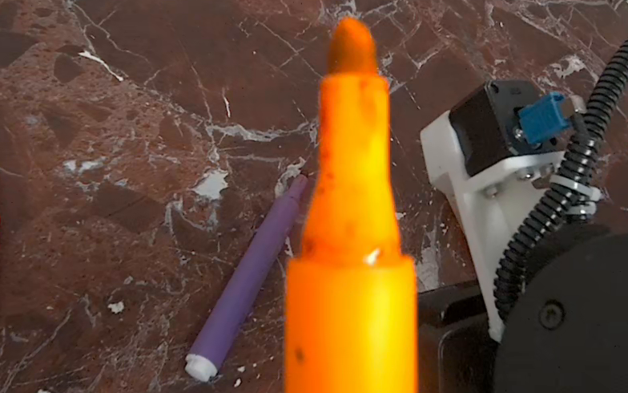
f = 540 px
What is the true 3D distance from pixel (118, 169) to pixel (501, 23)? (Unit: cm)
36.5 cm
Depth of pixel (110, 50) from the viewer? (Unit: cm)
32.0 cm
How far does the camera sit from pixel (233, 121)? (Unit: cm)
33.1 cm
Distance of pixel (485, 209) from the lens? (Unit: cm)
21.0 cm
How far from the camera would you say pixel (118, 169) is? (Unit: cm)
29.1 cm
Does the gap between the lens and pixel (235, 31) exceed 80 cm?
no
